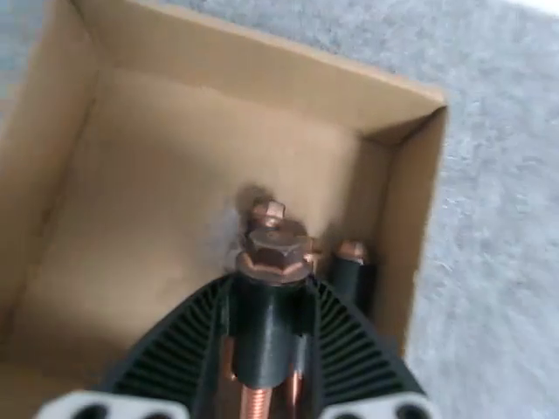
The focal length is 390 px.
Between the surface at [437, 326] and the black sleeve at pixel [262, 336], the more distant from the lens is the surface at [437, 326].
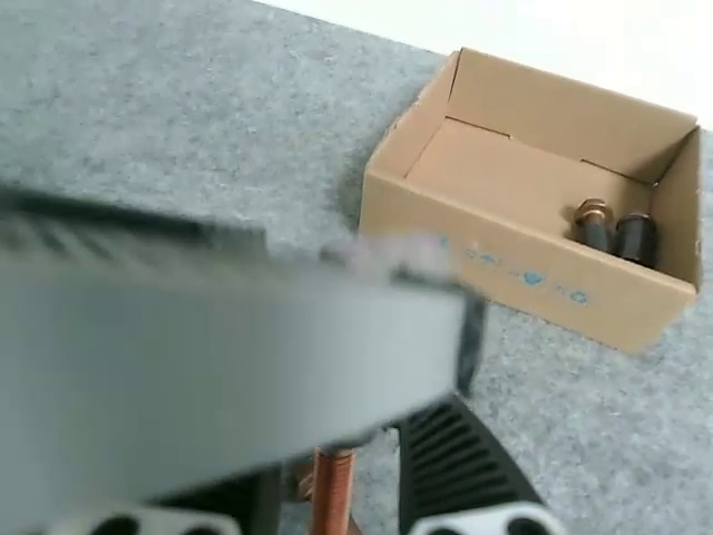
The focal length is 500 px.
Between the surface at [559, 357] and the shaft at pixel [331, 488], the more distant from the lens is the surface at [559, 357].
